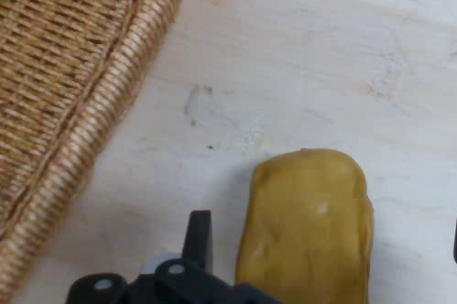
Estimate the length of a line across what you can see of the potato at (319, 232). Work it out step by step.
Real span: about 4.9 cm
Endpoints: (245, 227), (372, 236)
Span in pixels = sqrt((372 - 245)^2 + (236 - 227)^2) = 127 px
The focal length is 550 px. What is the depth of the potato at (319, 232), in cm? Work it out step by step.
Depth = focal length * real span / span in pixels = 550 * 4.9 / 127 = 21.2 cm
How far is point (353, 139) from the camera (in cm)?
26.5
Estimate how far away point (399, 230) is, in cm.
25.3
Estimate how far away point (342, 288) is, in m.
0.203
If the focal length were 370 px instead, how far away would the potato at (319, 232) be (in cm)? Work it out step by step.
Depth = focal length * real span / span in pixels = 370 * 4.9 / 127 = 14.3 cm
